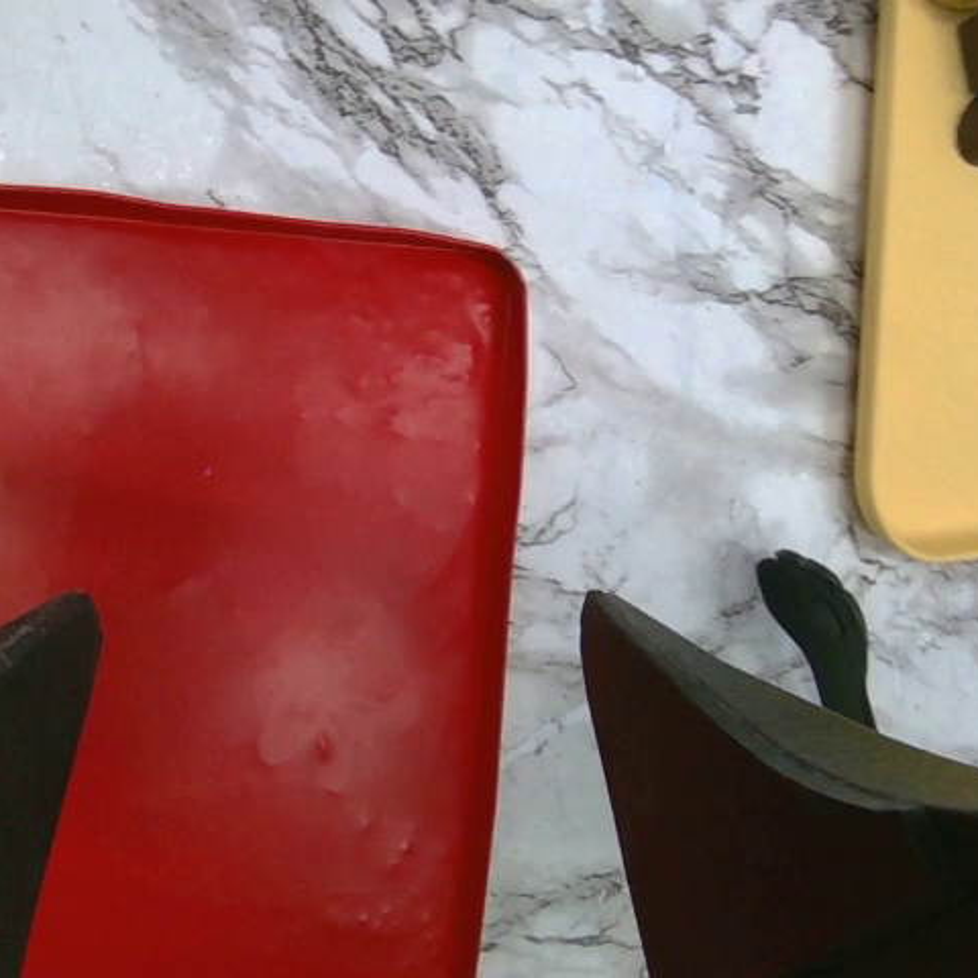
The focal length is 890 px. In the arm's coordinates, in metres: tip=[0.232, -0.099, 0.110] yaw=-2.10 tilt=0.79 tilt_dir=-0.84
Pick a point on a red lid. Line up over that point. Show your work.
Red lid: pixel (119, 469)
Where the gripper would land: (244, 524)
Error right in the image: about -0.032 m
Error up in the image: about 0.016 m
Image right, in the arm's axes = (cos(yaw), sin(yaw)) = (cos(-2.10), sin(-2.10)) = (-0.505, -0.863)
Image up, in the arm's axes = (-sin(yaw), cos(yaw)) = (0.863, -0.505)
Move = error right * image right + error up * image up = -0.032 * (-0.505, -0.863) + 0.016 * (0.863, -0.505) = (0.030, 0.020) m
New position = tip + move = (0.232, -0.099) + (0.030, 0.020) = (0.262, -0.079) m
Distance to move = sqrt(0.030^2 + 0.020^2) = 0.036 m
Lined up to begin with (within 0.02 m)? 0.036 >= 0.02, so no
